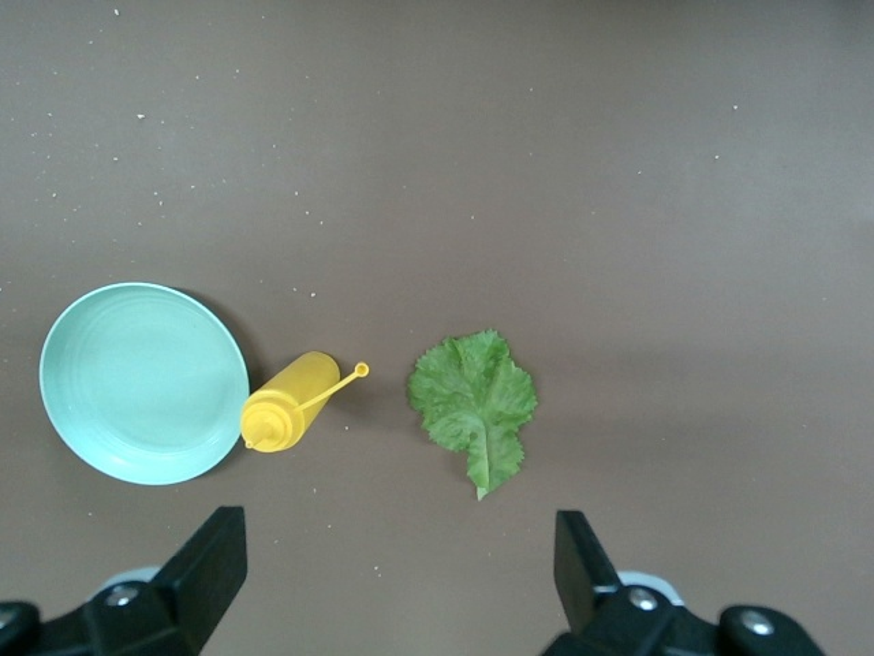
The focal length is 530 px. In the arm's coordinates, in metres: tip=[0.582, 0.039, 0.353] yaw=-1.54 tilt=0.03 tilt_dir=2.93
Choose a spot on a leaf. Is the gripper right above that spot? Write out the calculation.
Leaf: at (471, 395)
Where the gripper would land: (428, 340)
Offset right in the picture ≈ 0.041 m
Offset up in the picture ≈ -0.053 m
Picture right, in the arm's axes = (cos(yaw), sin(yaw)) = (cos(-1.54), sin(-1.54)) = (0.031, -1.000)
Picture up, in the arm's axes = (-sin(yaw), cos(yaw)) = (1.000, 0.031)
Move = offset right × picture right + offset up × picture up = 0.041 × (0.031, -1.000) + (-0.053) × (1.000, 0.031) = (-0.052, -0.043) m
Target = tip + move = (0.582, 0.039) + (-0.052, -0.043) = (0.530, -0.004) m
Distance to move = √((-0.052)² + (-0.043)²) = 0.067 m
Lined up (within 0.02 m)? 0.067 ≥ 0.02, so no
